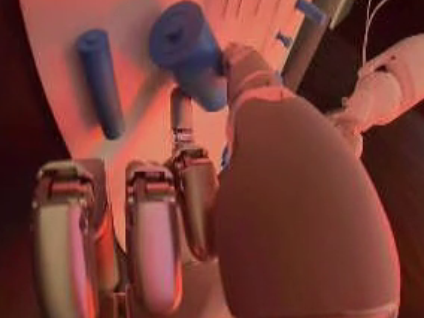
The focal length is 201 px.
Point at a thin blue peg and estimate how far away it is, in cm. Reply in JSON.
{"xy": [102, 79], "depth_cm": 7.7}
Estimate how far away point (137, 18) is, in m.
0.09
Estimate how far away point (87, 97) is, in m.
0.09
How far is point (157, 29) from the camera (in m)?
0.10
